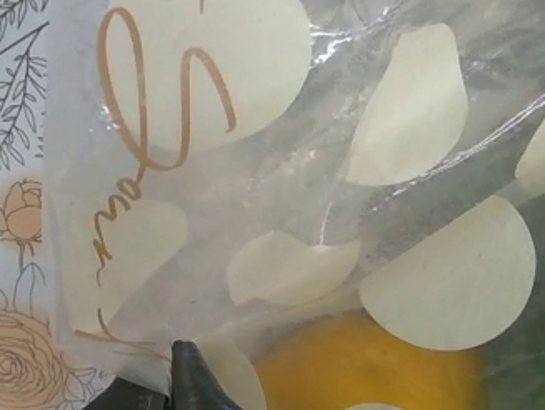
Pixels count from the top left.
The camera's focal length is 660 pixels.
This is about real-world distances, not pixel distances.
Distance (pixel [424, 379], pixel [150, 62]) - 9.9 centimeters.
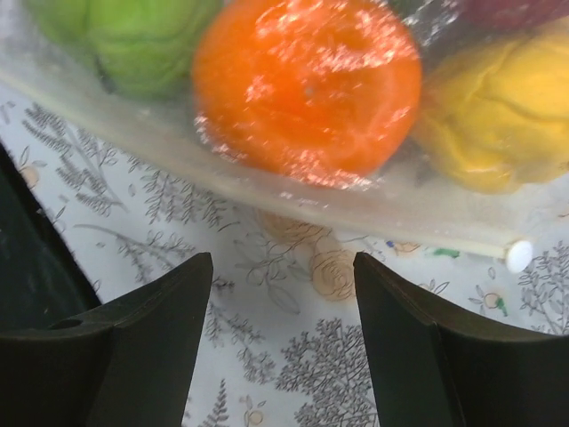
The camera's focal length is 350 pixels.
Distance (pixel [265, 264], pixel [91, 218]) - 9.3 centimeters.
